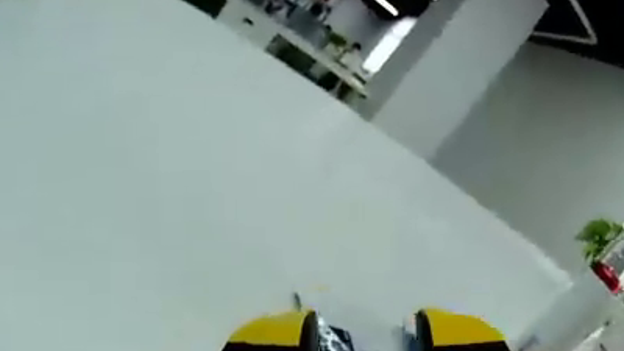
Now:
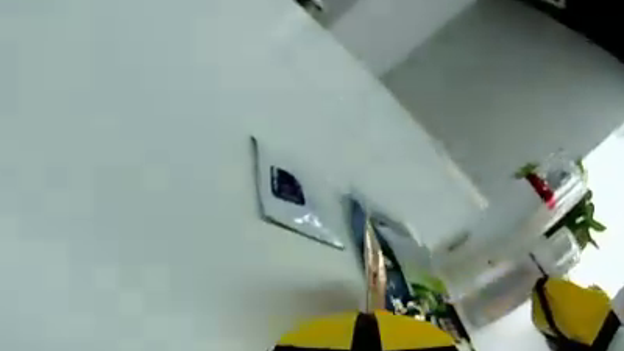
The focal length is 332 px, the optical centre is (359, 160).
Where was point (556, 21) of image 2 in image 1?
[591, 59]
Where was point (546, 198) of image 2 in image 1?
[612, 286]
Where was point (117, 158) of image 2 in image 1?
[150, 349]
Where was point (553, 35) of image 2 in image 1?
[592, 75]
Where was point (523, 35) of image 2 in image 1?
[564, 82]
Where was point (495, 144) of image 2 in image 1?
[556, 201]
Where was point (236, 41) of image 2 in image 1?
[272, 170]
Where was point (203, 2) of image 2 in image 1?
[233, 129]
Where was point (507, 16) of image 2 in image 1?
[546, 65]
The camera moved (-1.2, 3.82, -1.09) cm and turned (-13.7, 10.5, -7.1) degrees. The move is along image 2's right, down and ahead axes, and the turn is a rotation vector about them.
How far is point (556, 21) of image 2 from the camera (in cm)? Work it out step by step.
Match in image 1: (591, 59)
Lens distortion: too large to triangulate
Depth by eye ~ 276.0 cm
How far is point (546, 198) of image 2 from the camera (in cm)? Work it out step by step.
Match in image 1: (612, 286)
Lens distortion: too large to triangulate
Depth by eye ~ 27.6 cm
